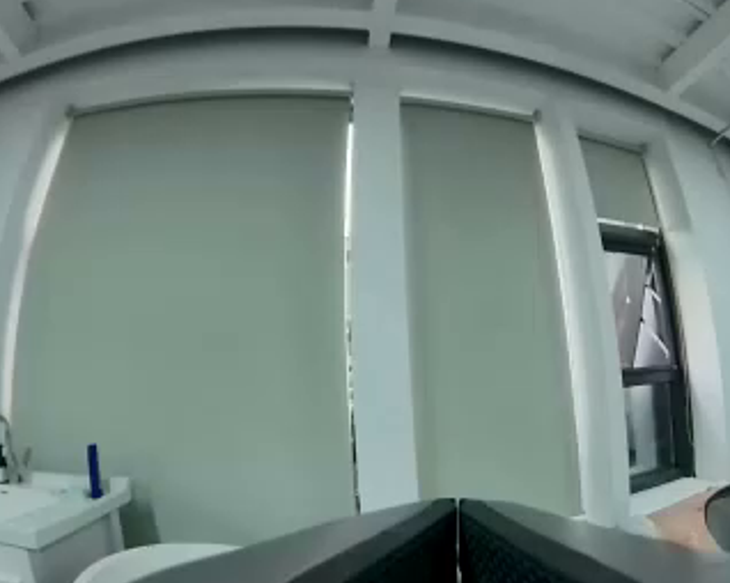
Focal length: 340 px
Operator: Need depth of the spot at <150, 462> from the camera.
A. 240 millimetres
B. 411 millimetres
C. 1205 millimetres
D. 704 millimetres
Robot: C.
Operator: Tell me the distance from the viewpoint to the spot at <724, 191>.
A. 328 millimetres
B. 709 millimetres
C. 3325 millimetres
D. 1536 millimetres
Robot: D.
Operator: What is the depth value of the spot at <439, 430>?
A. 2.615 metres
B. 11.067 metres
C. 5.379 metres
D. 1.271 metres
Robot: D.
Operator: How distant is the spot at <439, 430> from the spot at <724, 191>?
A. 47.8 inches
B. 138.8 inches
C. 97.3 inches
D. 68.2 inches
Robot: C.
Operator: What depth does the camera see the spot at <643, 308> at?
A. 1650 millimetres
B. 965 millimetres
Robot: A.
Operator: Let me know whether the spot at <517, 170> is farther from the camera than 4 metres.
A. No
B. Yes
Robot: A.
